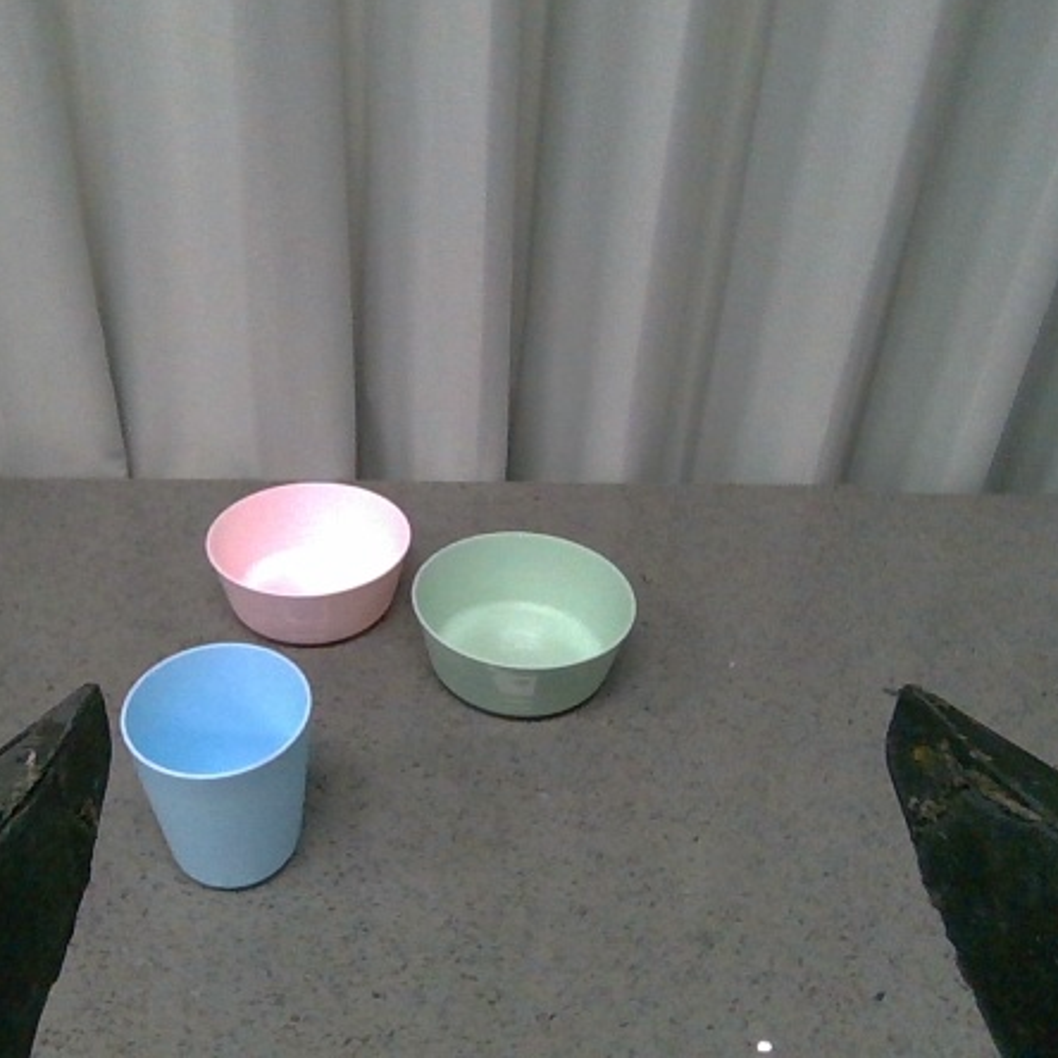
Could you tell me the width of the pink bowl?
11.2 centimeters

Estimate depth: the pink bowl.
61.6 centimeters

